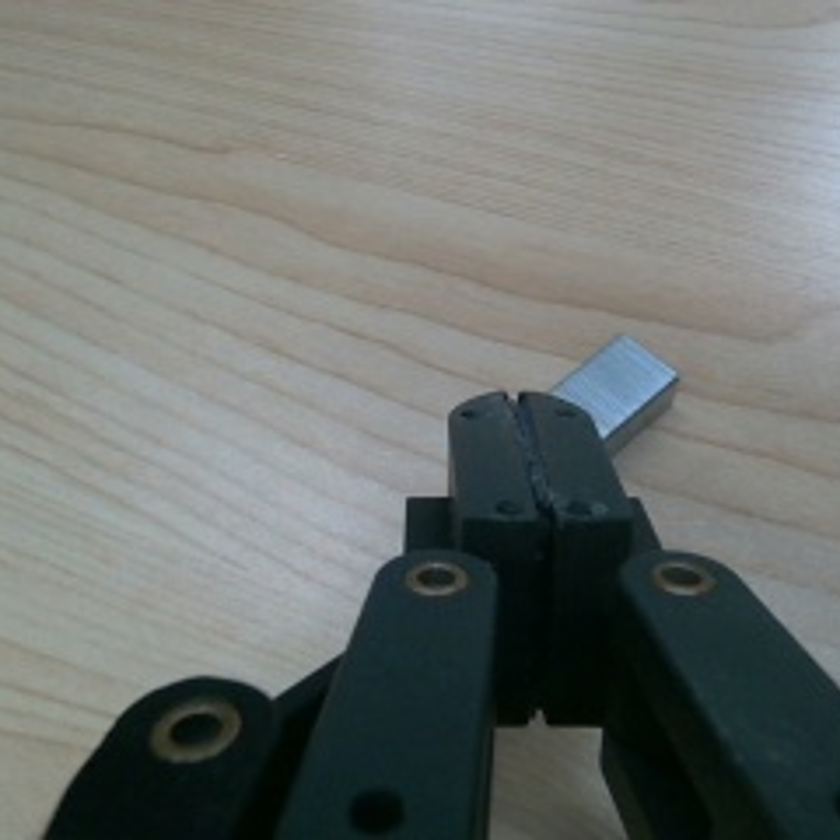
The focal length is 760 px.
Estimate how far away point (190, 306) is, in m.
0.149
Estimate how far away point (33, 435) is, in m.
0.136
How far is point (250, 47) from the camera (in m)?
0.199
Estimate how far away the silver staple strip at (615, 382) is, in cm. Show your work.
Physical span: about 1.3 cm
Endpoints: (592, 359), (651, 418)
Span in pixels = sqrt((651 - 592)^2 + (418 - 359)^2) = 83 px
Depth = focal length * physical span / span in pixels = 760 * 1.3 / 83 = 11.9 cm
